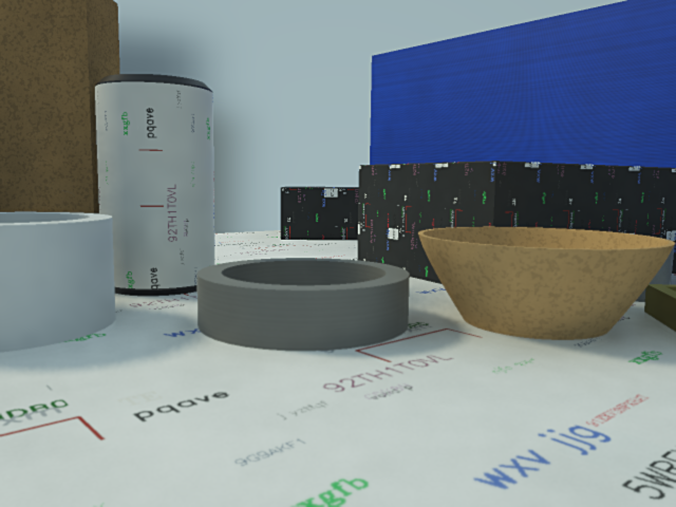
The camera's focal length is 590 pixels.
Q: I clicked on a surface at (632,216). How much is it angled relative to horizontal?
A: ~90°
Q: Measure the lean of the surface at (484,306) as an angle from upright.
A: ~32°
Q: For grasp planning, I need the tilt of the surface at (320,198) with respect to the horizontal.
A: ~90°
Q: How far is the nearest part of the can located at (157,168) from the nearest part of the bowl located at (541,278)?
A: ~0.13 m
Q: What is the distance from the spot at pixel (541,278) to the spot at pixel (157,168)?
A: ~0.21 m
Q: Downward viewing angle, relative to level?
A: ~7°
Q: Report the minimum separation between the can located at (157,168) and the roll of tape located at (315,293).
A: ~0.04 m
